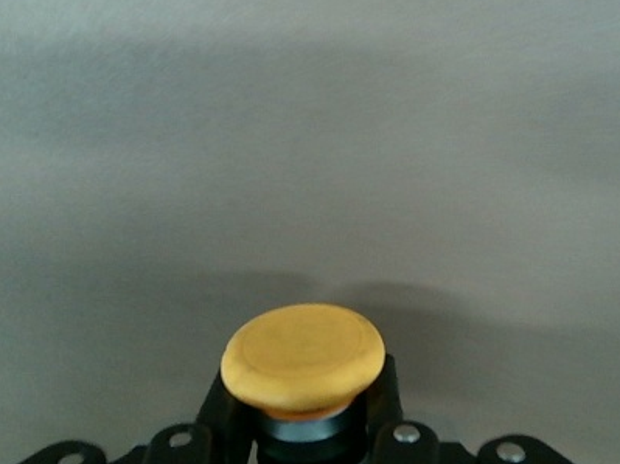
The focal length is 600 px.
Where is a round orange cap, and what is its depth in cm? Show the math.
Pixel: (302, 357)
Edges: (222, 381), (383, 341)
Span in the image = √((383 - 222)² + (381 - 341)²) = 166 px
True span ≈ 3.8 cm
Depth = focal length × true span / span in the image = 600 × 3.8 / 166 = 13.7 cm
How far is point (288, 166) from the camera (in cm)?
17.6
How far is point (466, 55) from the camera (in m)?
0.162
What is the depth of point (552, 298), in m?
0.173
